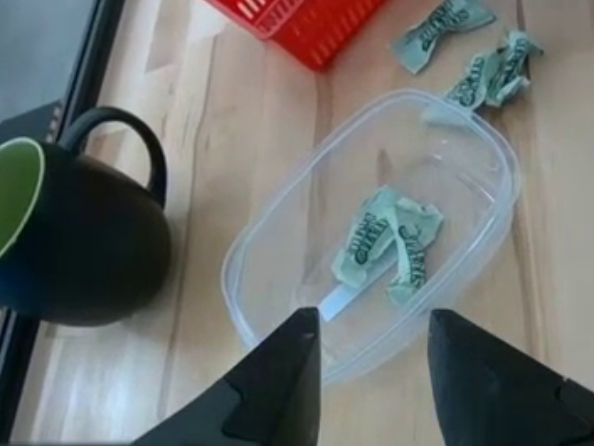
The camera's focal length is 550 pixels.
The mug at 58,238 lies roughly 23.1 centimeters from the fingertips.
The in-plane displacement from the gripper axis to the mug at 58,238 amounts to 15.1 centimeters left and 4.2 centimeters down.
